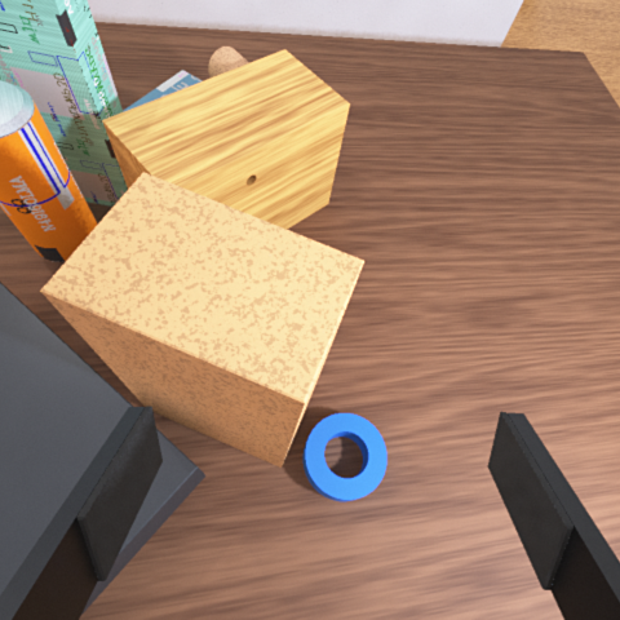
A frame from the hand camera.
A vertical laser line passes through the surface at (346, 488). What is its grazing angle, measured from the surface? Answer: Approximately 90°
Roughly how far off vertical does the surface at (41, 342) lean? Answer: Approximately 90°
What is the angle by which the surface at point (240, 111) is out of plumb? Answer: Approximately 90°
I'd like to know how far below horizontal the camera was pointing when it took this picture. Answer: Approximately 62°
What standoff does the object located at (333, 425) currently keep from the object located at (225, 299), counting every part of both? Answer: Approximately 1.0 cm
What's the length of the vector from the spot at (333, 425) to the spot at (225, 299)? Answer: Approximately 17.2 cm
